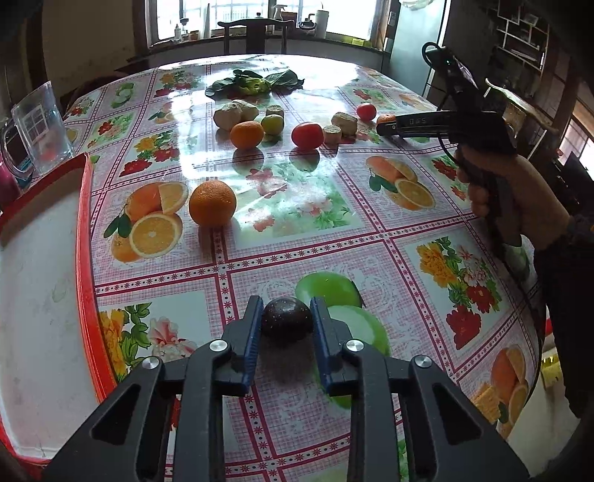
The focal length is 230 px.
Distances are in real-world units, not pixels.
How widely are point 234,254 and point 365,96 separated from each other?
427 mm

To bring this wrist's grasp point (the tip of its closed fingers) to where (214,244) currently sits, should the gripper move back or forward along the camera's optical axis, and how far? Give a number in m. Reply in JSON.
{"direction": "forward", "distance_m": 0.024}

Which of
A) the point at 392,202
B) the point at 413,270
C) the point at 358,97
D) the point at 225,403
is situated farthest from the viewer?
the point at 358,97

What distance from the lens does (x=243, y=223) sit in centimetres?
16.7

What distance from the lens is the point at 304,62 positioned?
1.432 ft

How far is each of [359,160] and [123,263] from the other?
249 mm

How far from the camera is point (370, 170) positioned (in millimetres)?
225

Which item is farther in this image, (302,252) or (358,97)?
(358,97)

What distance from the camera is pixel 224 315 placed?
0.412 feet

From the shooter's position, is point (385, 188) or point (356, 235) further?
point (385, 188)

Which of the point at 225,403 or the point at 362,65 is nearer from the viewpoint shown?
the point at 225,403

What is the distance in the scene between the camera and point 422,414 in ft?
0.143

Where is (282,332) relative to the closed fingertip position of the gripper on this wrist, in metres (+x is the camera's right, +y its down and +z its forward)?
(-0.001, 0.010, -0.022)

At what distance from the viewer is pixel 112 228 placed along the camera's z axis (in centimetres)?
15.6

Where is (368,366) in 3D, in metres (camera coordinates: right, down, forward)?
(0.028, 0.042, 0.065)

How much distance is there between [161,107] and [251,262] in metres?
0.354

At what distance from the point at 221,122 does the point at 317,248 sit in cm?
20.4

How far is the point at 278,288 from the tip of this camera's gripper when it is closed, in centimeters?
1.2

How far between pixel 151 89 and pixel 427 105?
0.617 m

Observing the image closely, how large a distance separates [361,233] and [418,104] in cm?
46.5

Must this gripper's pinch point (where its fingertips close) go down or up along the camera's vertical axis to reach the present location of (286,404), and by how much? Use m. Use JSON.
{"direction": "down", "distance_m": 0.050}

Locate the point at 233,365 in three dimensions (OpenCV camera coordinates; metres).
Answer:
(-0.019, 0.044, 0.072)

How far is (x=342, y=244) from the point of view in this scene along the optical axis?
0.162 meters

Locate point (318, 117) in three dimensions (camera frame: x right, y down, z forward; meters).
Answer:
(0.049, -0.185, 0.298)

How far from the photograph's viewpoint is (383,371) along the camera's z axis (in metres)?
0.062

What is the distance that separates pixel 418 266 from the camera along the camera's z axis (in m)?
0.155

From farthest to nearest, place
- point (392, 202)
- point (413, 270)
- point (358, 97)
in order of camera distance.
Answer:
point (358, 97) → point (392, 202) → point (413, 270)
